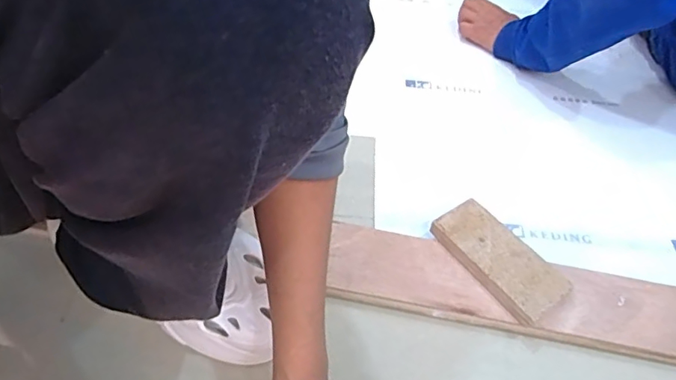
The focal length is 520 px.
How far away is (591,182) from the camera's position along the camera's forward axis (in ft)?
2.199

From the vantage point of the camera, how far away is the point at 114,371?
46.2cm

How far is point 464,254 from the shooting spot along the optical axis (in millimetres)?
534

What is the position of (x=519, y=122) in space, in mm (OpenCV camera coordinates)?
(260, -97, 746)

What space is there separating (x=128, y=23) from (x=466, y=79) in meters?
0.714

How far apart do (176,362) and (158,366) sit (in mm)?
16

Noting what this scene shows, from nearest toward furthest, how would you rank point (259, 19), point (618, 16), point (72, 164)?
point (259, 19)
point (72, 164)
point (618, 16)

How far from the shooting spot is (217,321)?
447 millimetres

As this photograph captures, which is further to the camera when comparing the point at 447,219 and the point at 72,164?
the point at 447,219

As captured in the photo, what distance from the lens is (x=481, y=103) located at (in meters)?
0.767

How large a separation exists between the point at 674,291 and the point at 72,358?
1.966ft

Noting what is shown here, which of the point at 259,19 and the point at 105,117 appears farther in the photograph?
the point at 105,117

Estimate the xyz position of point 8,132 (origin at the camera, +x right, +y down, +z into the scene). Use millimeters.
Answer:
(-148, -26, 233)

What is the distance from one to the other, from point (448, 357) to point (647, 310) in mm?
208

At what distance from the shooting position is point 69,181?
0.217 m

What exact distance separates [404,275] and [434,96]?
0.339m

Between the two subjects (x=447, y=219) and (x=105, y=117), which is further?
(x=447, y=219)

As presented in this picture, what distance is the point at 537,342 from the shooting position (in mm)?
516

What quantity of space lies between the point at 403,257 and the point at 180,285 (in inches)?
12.32

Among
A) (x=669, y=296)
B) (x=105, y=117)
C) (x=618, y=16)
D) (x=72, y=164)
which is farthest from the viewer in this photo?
(x=618, y=16)

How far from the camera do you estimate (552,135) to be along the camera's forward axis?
0.731 m

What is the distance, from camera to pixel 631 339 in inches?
19.67

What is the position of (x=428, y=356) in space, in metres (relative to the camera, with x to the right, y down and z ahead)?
(0.086, 0.159, 0.498)
